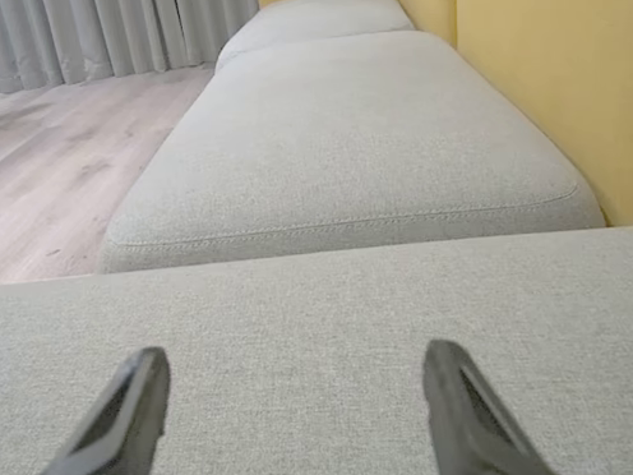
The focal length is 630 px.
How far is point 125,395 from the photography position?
0.091m

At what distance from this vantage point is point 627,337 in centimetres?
34.3

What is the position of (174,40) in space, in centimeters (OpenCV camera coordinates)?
(-81.4, -111.3, 370.4)

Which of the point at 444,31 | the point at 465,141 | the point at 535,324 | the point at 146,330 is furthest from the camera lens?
the point at 444,31

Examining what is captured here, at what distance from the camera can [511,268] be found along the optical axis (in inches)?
17.15

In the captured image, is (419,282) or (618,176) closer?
(419,282)

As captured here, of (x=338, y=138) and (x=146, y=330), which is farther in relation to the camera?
(x=338, y=138)

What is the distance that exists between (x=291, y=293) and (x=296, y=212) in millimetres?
242

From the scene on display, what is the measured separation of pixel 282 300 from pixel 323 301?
0.092 ft

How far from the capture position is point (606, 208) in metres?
0.695

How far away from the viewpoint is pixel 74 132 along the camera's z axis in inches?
102.99

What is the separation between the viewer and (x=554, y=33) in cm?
87.1

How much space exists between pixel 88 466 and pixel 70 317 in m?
0.392

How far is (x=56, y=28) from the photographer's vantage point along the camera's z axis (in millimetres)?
3661

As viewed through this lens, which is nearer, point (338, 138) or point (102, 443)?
point (102, 443)

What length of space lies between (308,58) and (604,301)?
1.047m

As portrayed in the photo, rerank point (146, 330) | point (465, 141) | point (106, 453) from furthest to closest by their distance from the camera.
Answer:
point (465, 141), point (146, 330), point (106, 453)

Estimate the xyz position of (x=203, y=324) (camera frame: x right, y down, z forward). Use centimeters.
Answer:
(-7.3, 5.7, 40.0)

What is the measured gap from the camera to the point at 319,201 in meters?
0.672

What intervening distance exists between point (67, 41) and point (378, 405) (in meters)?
3.876

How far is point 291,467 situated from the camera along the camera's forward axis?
0.277 meters

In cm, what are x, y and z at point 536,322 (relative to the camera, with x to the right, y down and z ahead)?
(12.6, 4.9, 36.4)
